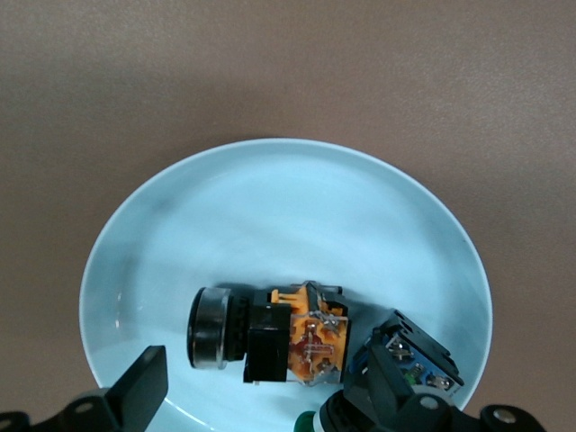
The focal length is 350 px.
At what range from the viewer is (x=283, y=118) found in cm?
14.6

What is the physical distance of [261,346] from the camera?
0.145 meters

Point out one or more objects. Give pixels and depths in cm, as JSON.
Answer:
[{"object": "orange switch", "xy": [270, 335], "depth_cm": 14.4}, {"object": "blue-and-green switch", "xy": [416, 358], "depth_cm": 15.3}]

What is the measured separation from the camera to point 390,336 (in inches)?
6.23

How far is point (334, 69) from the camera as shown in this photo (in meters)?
0.140

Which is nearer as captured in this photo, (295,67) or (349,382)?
(295,67)

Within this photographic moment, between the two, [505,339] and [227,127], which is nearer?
[227,127]

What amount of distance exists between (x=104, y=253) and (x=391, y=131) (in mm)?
132

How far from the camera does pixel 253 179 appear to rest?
0.151 meters

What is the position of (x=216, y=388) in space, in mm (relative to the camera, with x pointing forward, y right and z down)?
(189, -40, 92)

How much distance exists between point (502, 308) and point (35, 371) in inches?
9.84

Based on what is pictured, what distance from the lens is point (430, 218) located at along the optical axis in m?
0.147

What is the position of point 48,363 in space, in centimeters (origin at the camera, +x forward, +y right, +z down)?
(18.9, -13.3, 7.9)

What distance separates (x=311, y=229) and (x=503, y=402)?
0.147 meters

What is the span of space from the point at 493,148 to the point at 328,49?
0.081 metres

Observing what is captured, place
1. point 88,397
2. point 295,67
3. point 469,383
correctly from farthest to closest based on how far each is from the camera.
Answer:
point 469,383, point 295,67, point 88,397

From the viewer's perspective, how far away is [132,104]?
14.6 cm

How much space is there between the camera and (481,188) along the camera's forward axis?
0.153 m
